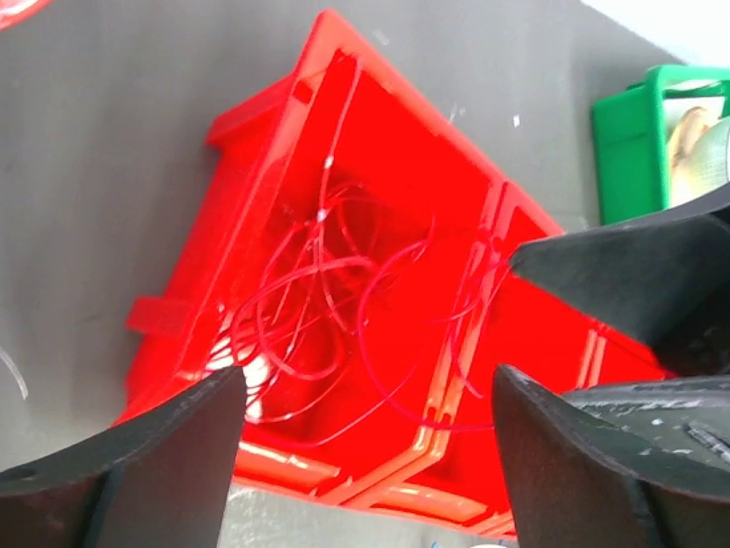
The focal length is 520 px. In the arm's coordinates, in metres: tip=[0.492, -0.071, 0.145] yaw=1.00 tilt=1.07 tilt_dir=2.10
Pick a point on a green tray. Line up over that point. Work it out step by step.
Green tray: at (628, 121)
Going straight down, the gripper lands at: (203, 359)
Error right in the image ≈ 0.345 m
Error up in the image ≈ 0.186 m
Image right, in the arm's axes = (cos(yaw), sin(yaw)) = (cos(1.00), sin(1.00)) = (0.540, 0.841)
Image up, in the arm's axes = (-sin(yaw), cos(yaw)) = (-0.841, 0.540)
Move = error right * image right + error up * image up = 0.345 * (0.540, 0.841) + 0.186 * (-0.841, 0.540) = (0.030, 0.391) m
Goal = tip + move = (0.492, -0.071) + (0.030, 0.391) = (0.522, 0.320) m
Length of the move = sqrt(0.030^2 + 0.391^2) = 0.392 m
Lined up already (within 0.02 m)? 0.392 >= 0.02, so no
